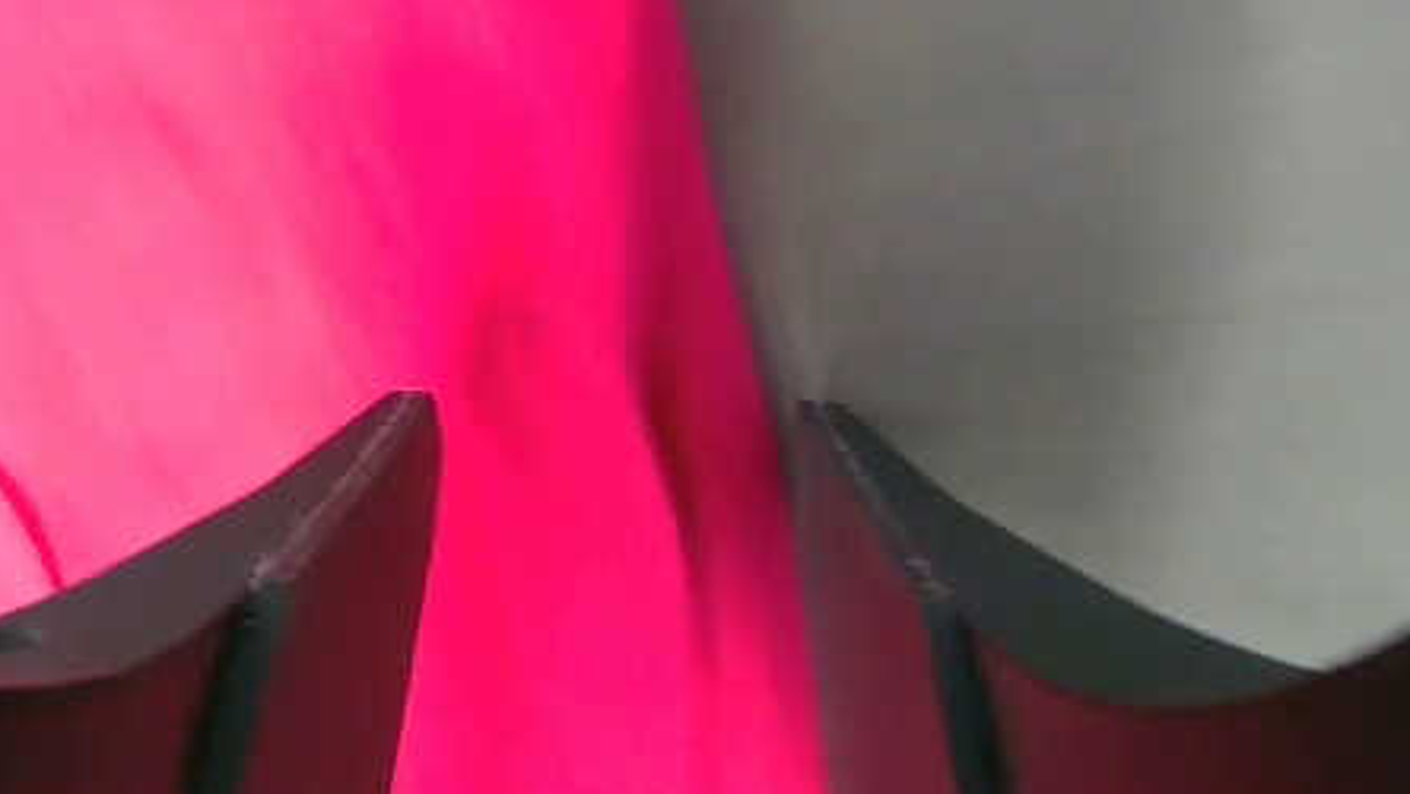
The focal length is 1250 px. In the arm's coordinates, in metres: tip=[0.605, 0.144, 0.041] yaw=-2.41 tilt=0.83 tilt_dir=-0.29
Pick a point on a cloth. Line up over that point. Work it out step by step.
Cloth: at (134, 96)
Going straight down, the gripper lands at: (637, 405)
Gap right in the image: about -0.092 m
Gap up in the image: about 0.035 m
Image right, in the arm's axes = (cos(yaw), sin(yaw)) = (cos(-2.41), sin(-2.41)) = (-0.744, -0.668)
Image up, in the arm's axes = (-sin(yaw), cos(yaw)) = (0.668, -0.744)
Move = gap right * image right + gap up * image up = -0.092 * (-0.744, -0.668) + 0.035 * (0.668, -0.744) = (0.092, 0.035) m
New position = tip + move = (0.605, 0.144) + (0.092, 0.035) = (0.697, 0.179) m
Length of the move = sqrt(0.092^2 + 0.035^2) = 0.098 m
Lined up before the move (within 0.02 m)? 0.098 >= 0.02, so no
